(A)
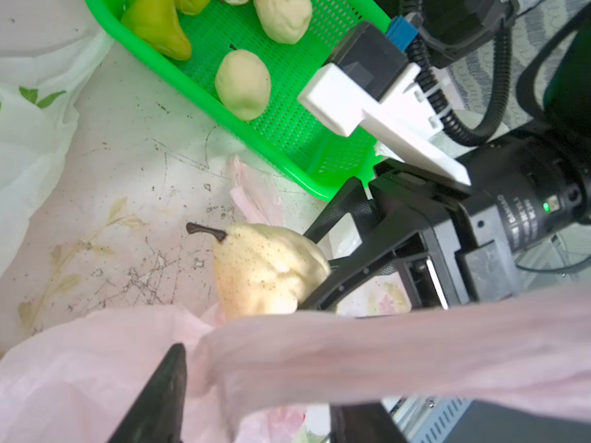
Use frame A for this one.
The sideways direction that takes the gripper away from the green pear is right.
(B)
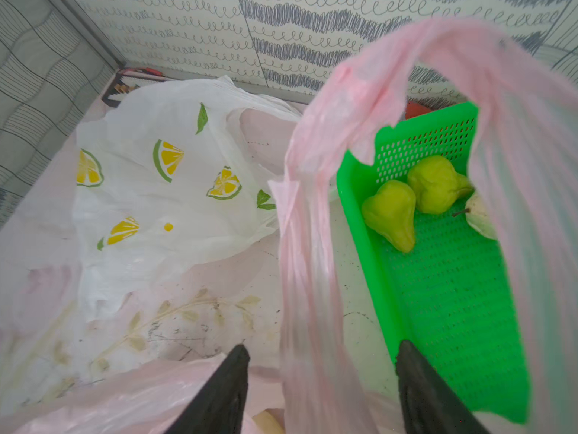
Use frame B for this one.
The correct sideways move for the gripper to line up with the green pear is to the right.
